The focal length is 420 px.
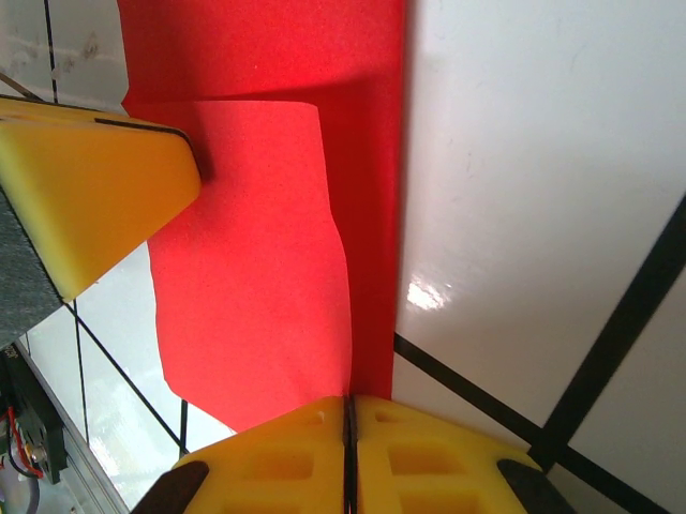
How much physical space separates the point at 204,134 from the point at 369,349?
6.4 centimetres

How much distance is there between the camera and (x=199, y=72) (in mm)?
100

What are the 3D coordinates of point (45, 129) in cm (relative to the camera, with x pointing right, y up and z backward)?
(-5.4, 2.4, -7.6)

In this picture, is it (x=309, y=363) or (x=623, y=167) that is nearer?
(x=623, y=167)

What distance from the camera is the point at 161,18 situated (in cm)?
10.6

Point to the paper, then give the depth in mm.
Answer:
(257, 278), 103 mm

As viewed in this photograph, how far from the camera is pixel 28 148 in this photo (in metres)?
0.073

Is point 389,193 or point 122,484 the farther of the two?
point 122,484

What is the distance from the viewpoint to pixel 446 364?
0.250 ft

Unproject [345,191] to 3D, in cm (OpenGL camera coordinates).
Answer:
(0.1, 1.3, -7.9)

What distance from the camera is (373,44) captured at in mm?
69

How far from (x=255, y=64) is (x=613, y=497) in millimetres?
99

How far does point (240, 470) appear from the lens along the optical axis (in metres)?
0.063

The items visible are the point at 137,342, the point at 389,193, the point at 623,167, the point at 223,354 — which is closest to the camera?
the point at 623,167

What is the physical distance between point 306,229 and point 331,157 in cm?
1.7

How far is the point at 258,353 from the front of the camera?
0.365 ft

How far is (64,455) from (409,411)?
1.089 ft

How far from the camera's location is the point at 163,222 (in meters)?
0.094
